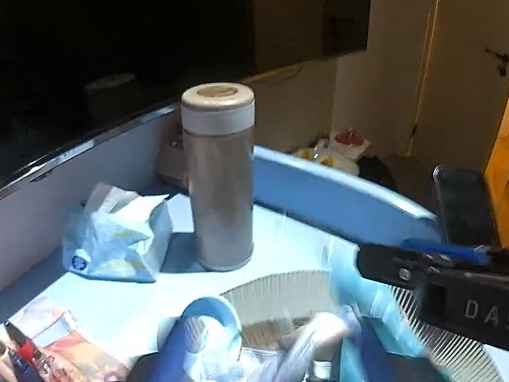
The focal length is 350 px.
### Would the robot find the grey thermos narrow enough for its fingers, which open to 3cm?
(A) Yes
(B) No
B

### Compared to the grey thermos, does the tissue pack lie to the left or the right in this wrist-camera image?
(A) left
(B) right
A

